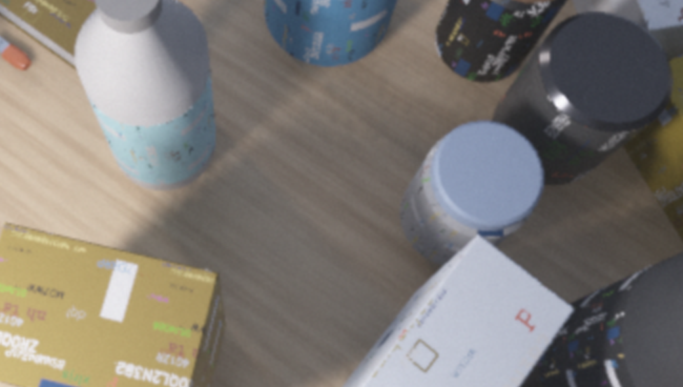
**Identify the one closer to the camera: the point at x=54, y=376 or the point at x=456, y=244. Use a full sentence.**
Of the point at x=54, y=376 and the point at x=456, y=244, the one in front from the camera's view is the point at x=54, y=376.

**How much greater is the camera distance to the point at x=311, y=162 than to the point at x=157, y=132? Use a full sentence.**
The additional distance from the camera to the point at x=311, y=162, beyond the point at x=157, y=132, is 12.1 centimeters.

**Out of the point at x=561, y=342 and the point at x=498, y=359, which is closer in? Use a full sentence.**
Of the point at x=498, y=359 and the point at x=561, y=342, the one nearer the lens is the point at x=498, y=359.

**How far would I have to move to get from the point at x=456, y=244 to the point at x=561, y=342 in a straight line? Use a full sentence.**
The distance separating the point at x=456, y=244 and the point at x=561, y=342 is roughly 7.5 centimeters.

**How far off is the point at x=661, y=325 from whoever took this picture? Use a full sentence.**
The point at x=661, y=325 is at a depth of 37.3 centimeters.

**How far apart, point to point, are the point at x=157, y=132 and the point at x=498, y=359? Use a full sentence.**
The point at x=498, y=359 lies at a distance from the point at x=157, y=132 of about 20.4 centimeters.

